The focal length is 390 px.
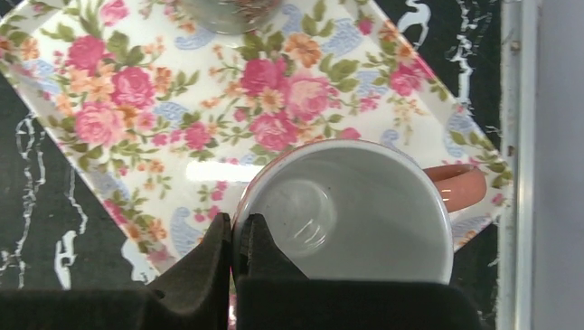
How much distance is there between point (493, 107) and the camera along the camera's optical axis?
271 millimetres

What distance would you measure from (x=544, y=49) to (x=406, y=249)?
0.220 metres

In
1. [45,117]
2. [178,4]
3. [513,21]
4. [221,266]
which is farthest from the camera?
[513,21]

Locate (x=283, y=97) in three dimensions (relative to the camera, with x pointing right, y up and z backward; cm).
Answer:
(-0.6, 4.4, -26.0)

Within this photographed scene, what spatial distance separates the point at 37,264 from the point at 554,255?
350mm

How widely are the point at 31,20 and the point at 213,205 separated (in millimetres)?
174

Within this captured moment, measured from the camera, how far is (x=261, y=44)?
0.859 ft

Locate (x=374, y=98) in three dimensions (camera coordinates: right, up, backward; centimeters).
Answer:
(5.4, 4.4, -26.4)

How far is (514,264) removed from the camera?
272 mm

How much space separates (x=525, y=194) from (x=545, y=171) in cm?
2.2

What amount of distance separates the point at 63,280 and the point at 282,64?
0.206 meters

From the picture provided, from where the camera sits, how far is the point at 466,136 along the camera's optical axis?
0.259 meters

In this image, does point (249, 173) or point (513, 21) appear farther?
point (513, 21)

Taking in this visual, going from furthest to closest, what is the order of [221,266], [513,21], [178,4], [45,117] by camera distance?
1. [513,21]
2. [178,4]
3. [45,117]
4. [221,266]

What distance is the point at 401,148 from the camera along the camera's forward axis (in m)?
0.263

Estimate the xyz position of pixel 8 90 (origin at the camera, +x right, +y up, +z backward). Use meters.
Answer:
(-0.195, 0.051, -0.254)

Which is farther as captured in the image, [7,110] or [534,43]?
[534,43]

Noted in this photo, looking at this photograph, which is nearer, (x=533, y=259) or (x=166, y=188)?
(x=166, y=188)

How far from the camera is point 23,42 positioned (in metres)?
0.253

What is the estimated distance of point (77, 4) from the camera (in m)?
0.257

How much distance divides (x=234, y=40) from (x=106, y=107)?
0.097m

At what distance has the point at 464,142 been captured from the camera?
0.261 m

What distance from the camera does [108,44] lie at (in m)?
0.257
